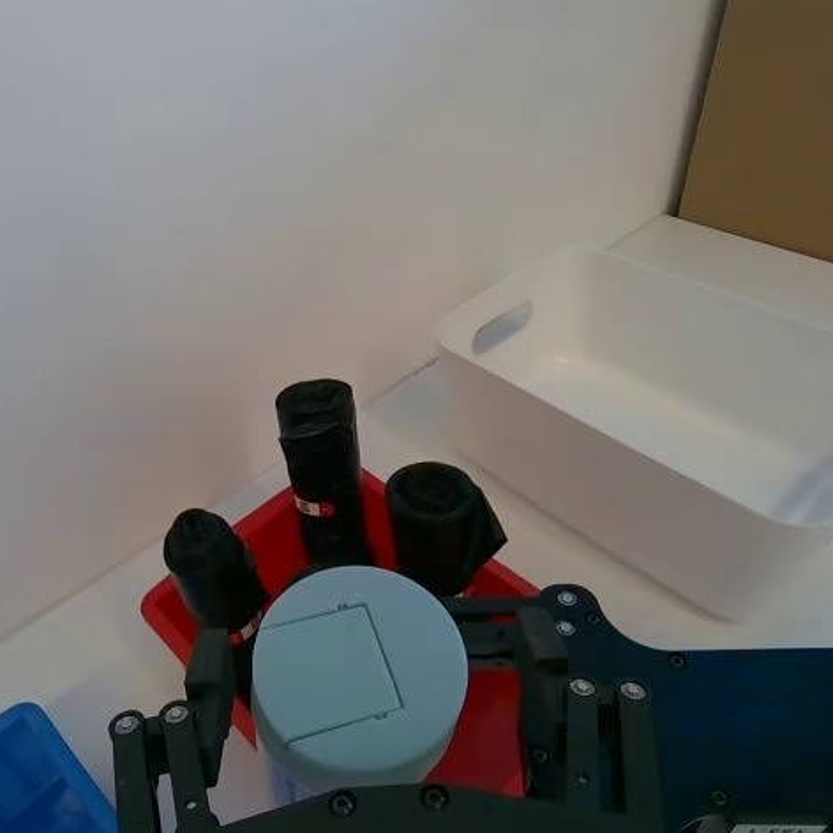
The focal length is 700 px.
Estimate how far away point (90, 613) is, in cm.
51.7
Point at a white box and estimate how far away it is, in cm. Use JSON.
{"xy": [705, 431], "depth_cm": 57.4}
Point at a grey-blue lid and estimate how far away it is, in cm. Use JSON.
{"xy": [360, 662], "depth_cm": 16.9}
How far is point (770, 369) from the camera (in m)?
0.526
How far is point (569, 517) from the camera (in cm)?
51.0
